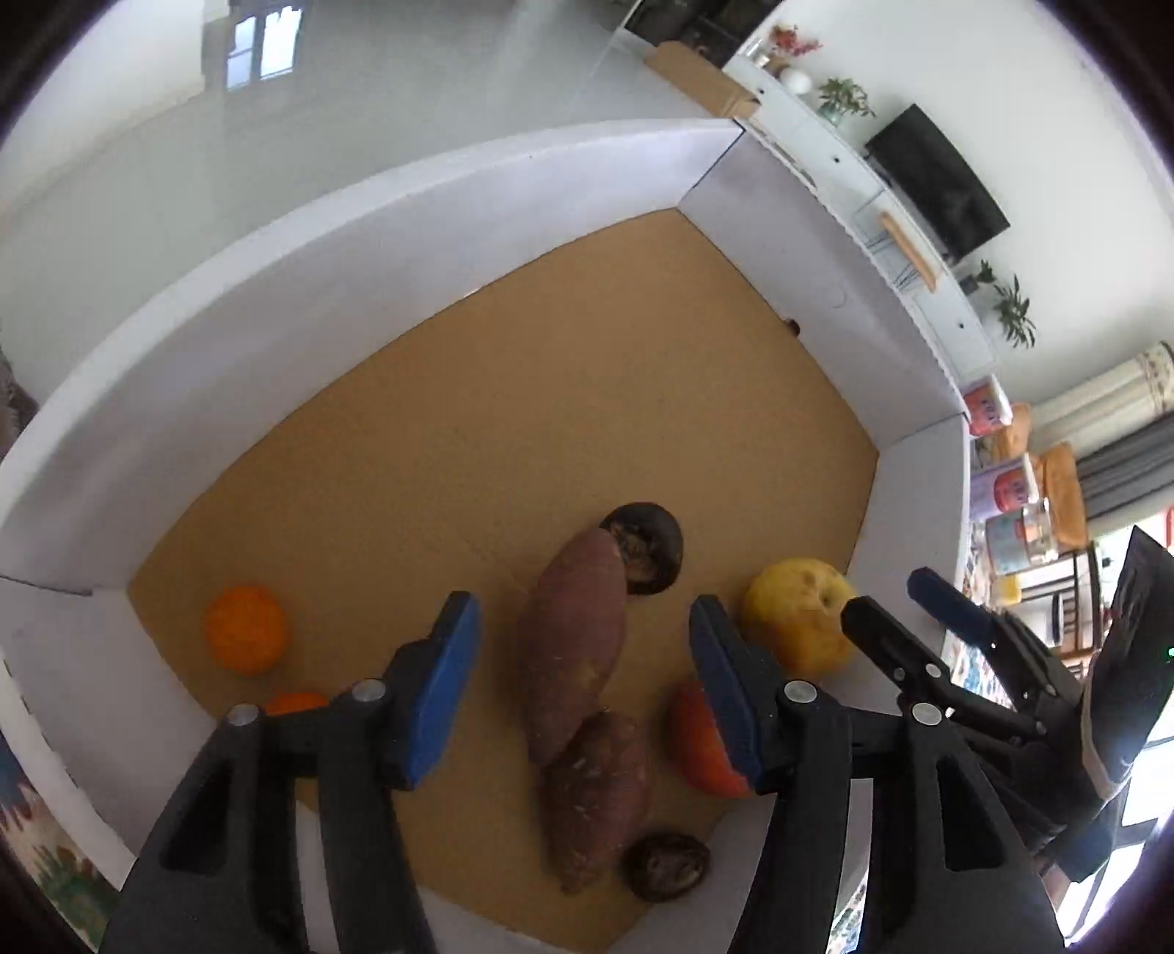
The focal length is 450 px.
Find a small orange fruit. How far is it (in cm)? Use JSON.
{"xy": [246, 630], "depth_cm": 11.3}
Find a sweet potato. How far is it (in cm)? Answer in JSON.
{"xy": [572, 617], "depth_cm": 14.2}
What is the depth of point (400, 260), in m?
0.14
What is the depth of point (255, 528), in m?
0.14
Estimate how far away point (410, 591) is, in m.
0.16
